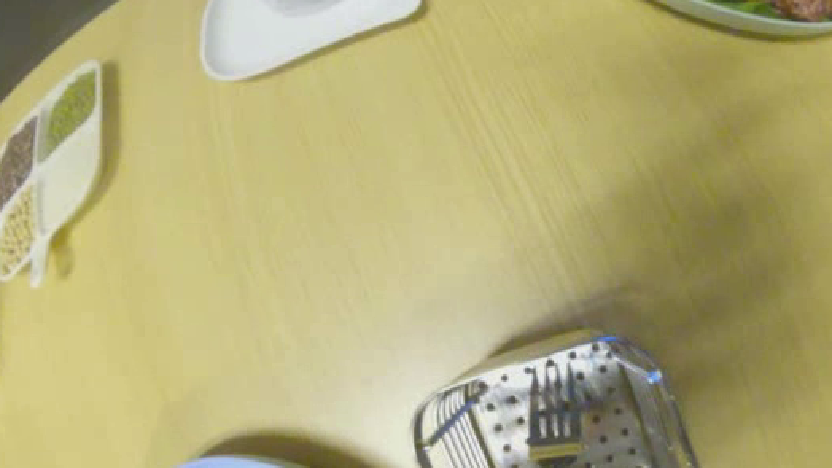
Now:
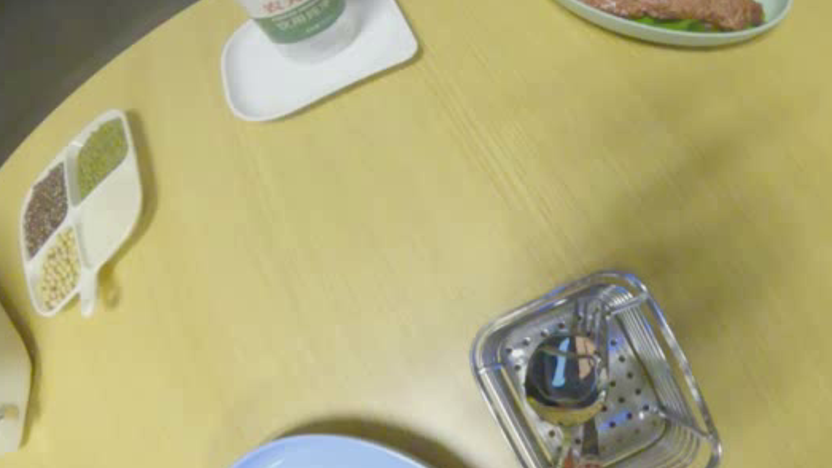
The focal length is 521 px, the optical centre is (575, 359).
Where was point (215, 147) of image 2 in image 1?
[185, 106]
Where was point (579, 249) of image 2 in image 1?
[580, 258]
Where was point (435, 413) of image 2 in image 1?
[388, 440]
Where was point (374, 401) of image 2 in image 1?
[322, 419]
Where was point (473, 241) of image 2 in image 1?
[454, 240]
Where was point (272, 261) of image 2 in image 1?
[225, 244]
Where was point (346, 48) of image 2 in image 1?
[340, 1]
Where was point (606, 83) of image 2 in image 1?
[642, 62]
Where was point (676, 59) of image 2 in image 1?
[729, 44]
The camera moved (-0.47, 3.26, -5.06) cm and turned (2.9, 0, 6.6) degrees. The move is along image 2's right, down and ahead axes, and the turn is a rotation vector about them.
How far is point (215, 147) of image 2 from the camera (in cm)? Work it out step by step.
Same point in image 1: (185, 106)
Lens distortion: too large to triangulate
Estimated depth ≈ 27.4 cm
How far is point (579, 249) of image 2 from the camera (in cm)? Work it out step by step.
Same point in image 1: (580, 258)
Lens distortion: too large to triangulate
Estimated depth ≈ 29.5 cm
